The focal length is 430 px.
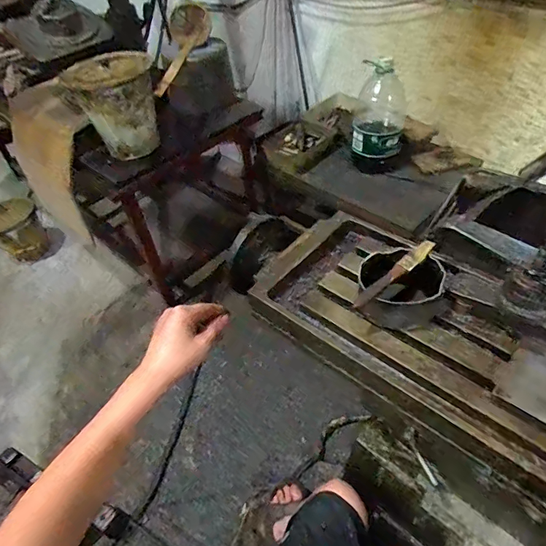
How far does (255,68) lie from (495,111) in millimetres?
1075

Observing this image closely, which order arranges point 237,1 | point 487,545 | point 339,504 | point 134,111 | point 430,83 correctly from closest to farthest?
point 487,545 < point 339,504 < point 134,111 < point 430,83 < point 237,1

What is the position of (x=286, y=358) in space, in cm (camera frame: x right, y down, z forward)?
(4.7, 30.0, 149.7)

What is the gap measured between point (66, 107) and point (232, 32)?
2.660 ft

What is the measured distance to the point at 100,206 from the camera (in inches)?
76.18

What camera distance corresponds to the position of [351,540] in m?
0.61

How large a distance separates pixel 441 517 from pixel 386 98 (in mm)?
1215

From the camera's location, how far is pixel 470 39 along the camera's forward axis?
4.737ft

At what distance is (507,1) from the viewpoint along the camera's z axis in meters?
1.33

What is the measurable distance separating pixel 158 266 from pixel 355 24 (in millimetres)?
1279

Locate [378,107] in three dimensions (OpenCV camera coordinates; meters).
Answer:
(0.354, -0.555, 1.435)

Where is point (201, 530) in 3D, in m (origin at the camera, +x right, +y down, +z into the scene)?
(-0.205, 0.740, 1.230)

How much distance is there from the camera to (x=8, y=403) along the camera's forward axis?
5.020ft

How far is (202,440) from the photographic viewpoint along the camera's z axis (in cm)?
138.3

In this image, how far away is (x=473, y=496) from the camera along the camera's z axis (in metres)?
0.56

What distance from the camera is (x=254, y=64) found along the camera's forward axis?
200.4cm

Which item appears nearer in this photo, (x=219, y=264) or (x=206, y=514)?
(x=206, y=514)

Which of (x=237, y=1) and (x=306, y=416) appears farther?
(x=237, y=1)

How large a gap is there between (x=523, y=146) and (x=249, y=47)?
1230 millimetres

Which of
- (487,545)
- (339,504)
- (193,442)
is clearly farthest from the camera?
(193,442)

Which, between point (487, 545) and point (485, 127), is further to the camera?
point (485, 127)

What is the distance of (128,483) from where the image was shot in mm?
1277

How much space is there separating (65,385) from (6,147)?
4.045 ft
